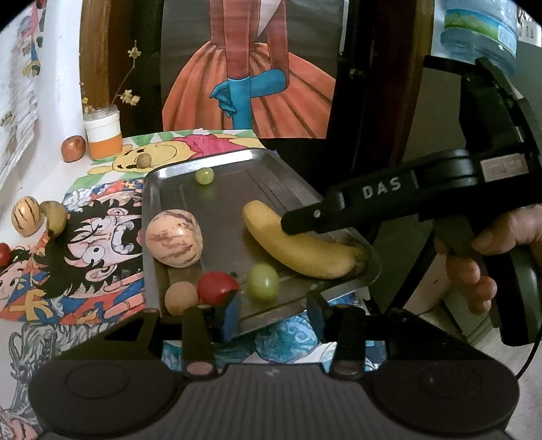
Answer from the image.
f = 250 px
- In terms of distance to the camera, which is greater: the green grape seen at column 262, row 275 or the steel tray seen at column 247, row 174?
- the steel tray
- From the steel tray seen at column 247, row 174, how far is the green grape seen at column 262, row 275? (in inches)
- 8.4 inches
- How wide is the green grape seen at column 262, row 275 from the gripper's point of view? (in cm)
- 2.4 centimetres
